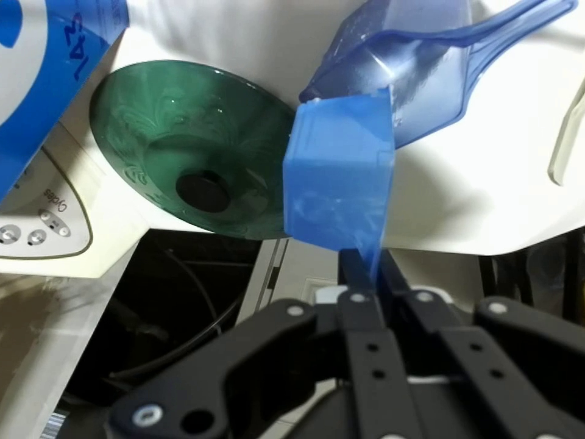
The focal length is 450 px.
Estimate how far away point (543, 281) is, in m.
1.56
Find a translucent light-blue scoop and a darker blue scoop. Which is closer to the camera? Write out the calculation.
Translucent light-blue scoop: pixel (336, 182), depth: about 15.7 cm
Darker blue scoop: pixel (431, 80), depth: about 22.1 cm
Depths: 15.7 < 22.1
Closer to the camera: translucent light-blue scoop
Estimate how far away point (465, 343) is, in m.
0.10
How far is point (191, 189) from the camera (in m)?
0.41
